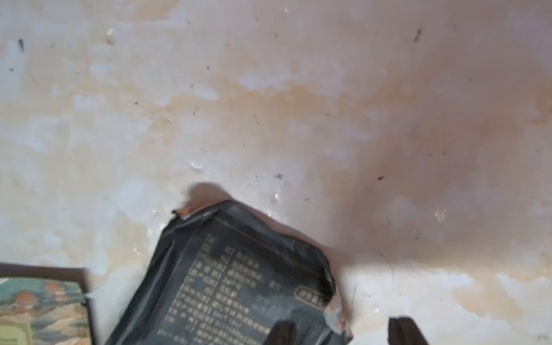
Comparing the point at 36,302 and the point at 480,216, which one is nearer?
the point at 480,216

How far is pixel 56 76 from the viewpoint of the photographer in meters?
0.122

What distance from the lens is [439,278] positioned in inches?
4.64

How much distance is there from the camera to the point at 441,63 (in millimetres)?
97

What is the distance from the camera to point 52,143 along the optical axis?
0.129 meters

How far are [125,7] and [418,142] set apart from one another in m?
0.101

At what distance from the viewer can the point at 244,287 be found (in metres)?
0.128

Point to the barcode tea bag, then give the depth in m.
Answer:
[221, 316], 0.133 m

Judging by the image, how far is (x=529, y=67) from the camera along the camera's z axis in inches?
3.62

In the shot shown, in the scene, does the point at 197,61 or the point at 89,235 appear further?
the point at 89,235

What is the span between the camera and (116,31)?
4.49 inches

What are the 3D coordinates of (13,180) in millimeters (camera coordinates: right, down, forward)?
(-89, 2, 136)

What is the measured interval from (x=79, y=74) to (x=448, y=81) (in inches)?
4.69

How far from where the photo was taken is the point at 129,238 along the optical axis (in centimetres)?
13.5

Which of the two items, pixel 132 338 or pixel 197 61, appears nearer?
pixel 197 61

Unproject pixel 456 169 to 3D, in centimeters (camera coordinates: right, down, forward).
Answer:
(6.2, -0.1, 10.5)

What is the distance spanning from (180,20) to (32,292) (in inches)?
4.35

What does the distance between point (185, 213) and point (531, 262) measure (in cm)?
12.7
